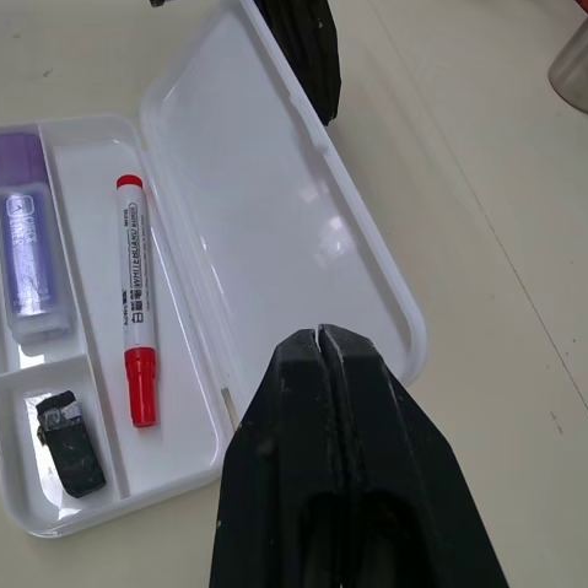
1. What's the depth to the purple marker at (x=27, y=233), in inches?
8.8
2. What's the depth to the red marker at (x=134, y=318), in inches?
8.6
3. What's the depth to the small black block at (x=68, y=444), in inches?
7.3
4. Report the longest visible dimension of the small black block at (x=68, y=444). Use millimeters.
40
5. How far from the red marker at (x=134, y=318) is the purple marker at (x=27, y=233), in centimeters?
6.5
